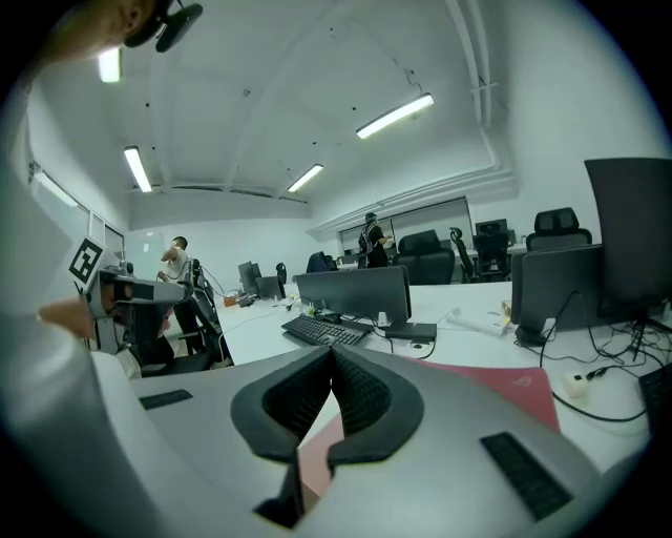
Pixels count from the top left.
1. what depth is the point at [385, 179] at
Measure in m.
3.30
2. the point at [278, 122] vs the point at [264, 354], which is further away
point at [278, 122]
3. How long would a straight line from the point at [293, 321] to the point at [385, 179] be, in m?
3.68
4. Looking at this photo, is the point at [340, 261] or the point at [343, 309] farther from where the picture was taken?
point at [340, 261]
5. Judging by depth only, is the point at [253, 166] nearer to the viewer than the point at [293, 321]? (Y/N)
N
6. Any idea how far the point at [343, 309] is from the point at [264, 354], in m?
0.46
7. How far apart are the point at [253, 166] and the point at [278, 122] in real space, point to point, in m?
1.41
